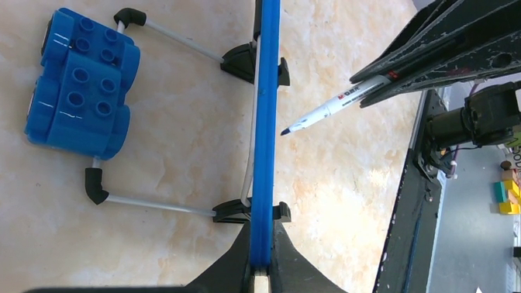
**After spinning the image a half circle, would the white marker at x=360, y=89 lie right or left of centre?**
left

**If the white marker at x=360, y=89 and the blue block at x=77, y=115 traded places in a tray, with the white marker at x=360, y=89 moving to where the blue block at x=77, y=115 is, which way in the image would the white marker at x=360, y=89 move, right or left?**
left

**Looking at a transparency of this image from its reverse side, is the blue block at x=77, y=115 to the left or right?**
right

